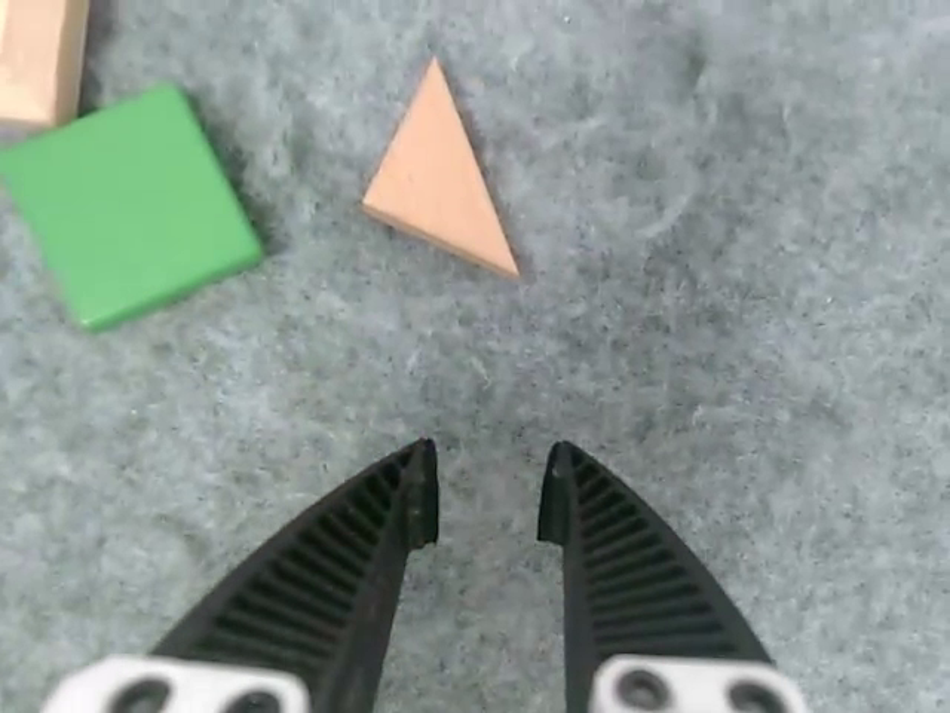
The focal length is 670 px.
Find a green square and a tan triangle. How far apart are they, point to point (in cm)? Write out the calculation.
Green square: pixel (126, 202), depth ≈ 12.3 cm
Tan triangle: pixel (438, 178), depth ≈ 13.7 cm
Gap across the image ≈ 5.7 cm
Depth gap = 13.7 − 12.3 = 1.4 cm
Straight-line distance = √(gap across the image² + depth gap²) = √(5.7² + 1.4²) = 5.9 cm
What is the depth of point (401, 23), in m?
0.14
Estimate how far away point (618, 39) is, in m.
0.15
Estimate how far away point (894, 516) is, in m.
0.17
